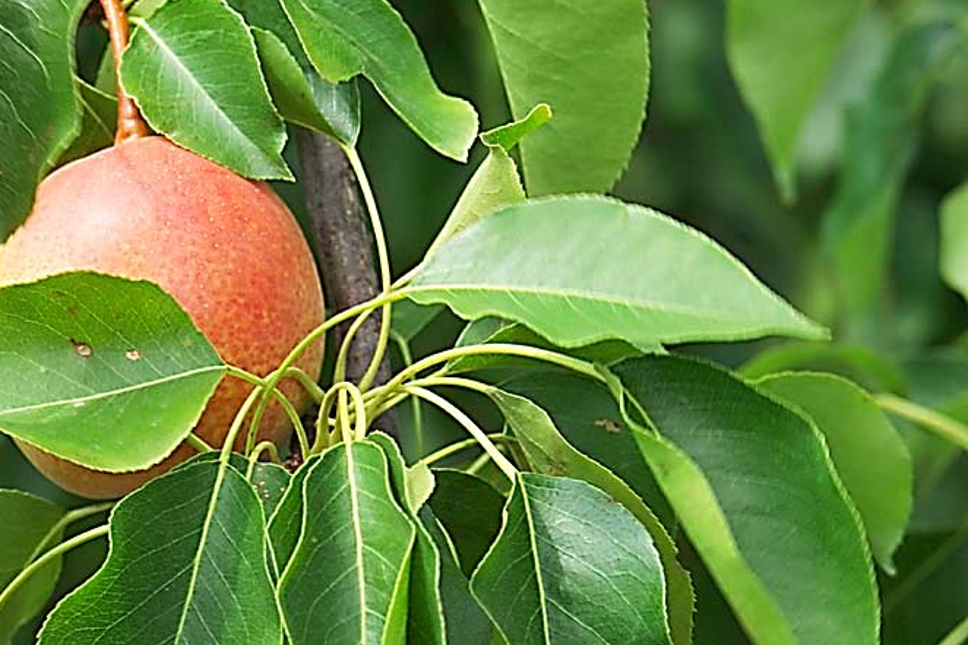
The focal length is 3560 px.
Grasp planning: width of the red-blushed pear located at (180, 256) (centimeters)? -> 6.4
